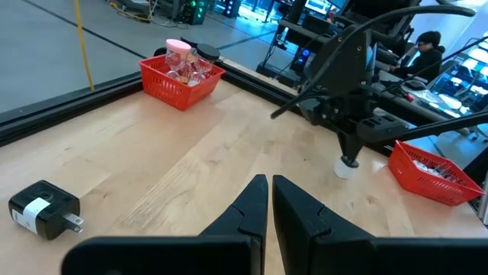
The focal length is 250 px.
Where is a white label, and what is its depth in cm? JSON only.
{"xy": [24, 218], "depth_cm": 19.9}
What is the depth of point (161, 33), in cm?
344.8
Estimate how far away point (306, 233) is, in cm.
6.4
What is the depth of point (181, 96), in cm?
43.5
